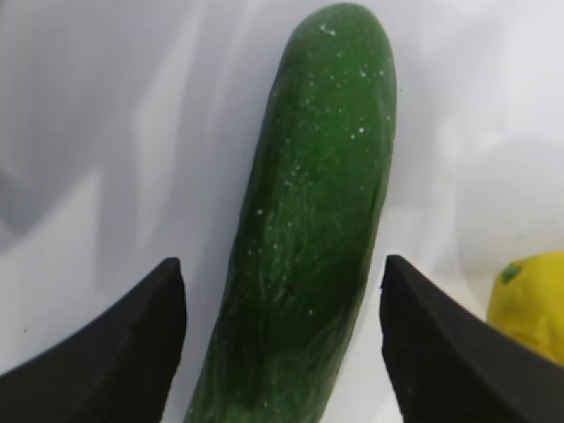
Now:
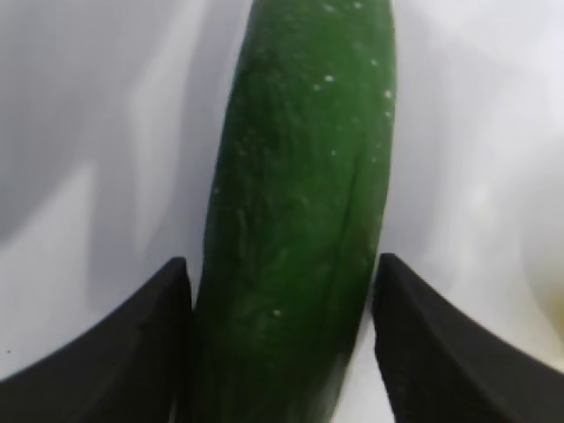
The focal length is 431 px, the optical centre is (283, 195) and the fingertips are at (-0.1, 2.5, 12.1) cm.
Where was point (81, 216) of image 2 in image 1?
[88, 215]
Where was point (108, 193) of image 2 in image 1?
[113, 195]
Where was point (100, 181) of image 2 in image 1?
[106, 185]
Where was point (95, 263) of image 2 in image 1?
[101, 256]
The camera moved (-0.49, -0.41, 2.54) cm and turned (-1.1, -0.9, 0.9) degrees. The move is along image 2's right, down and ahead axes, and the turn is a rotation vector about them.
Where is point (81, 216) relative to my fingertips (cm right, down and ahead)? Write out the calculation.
In image 1: (88, 215)
Lens distortion: small
Without the rotation = (88, 215) rotated by (1.1, 0.9, -0.9) degrees = (97, 210)
Shift in x = 97 - 81 = 16 px
Pixels from centre = 97 - 283 = -186 px
Depth = (focal length * move right - pixels from centre * move ahead) / shift = (431 * (-0.49) - (-186) * 2.54) / 16 = (-211.19 - (-472.44)) / 16 = 261.25 / 16 = 16.3 cm
Right of the camera = (x - centre x) * depth / focal length = (81 - 283) * 16.3 / 431 = -7.6 cm
Down from the camera = (y - centre y) * depth / focal length = (216 - 195) * 16.3 / 431 = 0.8 cm
Offset = (right, down, depth) - fingertips = (-7.6, 0.8, 16.3) - (-0.1, 2.5, 12.1) = (-7.5, -1.7, 4.2) cm
Between the fingers? no
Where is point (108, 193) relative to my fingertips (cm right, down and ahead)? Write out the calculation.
In image 1: (113, 195)
Lens distortion: small, but the parallax is too slight for a reliable depth
Depth by eye ≈ 15.5 cm
Right of the camera = (x - centre x) * depth / focal length = (108 - 283) * 15.5 / 431 = -6.3 cm
Down from the camera = (y - centre y) * depth / focal length = (193 - 195) * 15.5 / 431 = -0.1 cm
Offset = (right, down, depth) - fingertips = (-6.3, -0.1, 15.5) - (-0.1, 2.5, 12.1) = (-6.2, -2.6, 3.4) cm
Between the fingers? no
